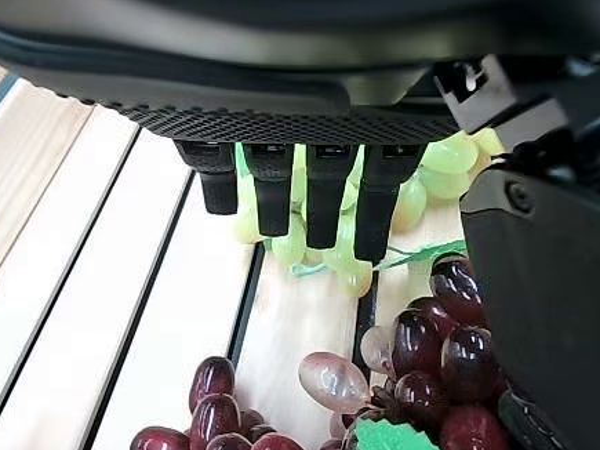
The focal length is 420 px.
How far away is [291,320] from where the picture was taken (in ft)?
0.695

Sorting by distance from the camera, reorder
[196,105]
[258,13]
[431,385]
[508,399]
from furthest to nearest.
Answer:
[431,385], [508,399], [196,105], [258,13]

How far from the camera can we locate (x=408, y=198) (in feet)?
0.723

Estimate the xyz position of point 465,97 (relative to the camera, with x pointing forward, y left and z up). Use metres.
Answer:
(0.066, -0.025, 0.019)

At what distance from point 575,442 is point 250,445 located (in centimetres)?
10.0

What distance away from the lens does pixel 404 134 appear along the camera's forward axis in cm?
9.0

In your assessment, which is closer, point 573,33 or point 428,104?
point 573,33

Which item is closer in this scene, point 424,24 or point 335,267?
point 424,24

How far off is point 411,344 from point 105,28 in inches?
5.23

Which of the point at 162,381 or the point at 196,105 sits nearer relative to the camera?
the point at 196,105

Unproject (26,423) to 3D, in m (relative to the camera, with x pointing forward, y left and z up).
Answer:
(0.215, 0.147, -0.107)

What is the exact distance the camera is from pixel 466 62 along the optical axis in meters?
0.056

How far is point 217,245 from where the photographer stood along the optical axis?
252 mm

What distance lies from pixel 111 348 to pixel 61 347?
0.035 metres

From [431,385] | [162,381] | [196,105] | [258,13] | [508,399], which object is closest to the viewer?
[258,13]

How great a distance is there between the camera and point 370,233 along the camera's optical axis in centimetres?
15.7

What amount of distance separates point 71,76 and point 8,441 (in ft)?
0.779

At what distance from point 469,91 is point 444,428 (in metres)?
0.098

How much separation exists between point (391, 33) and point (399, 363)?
0.414ft

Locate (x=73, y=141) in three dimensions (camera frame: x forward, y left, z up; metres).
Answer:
(0.341, 0.180, 0.066)

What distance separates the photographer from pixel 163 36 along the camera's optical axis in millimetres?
52

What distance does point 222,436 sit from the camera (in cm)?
13.6

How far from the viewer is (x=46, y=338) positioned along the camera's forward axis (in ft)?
0.802
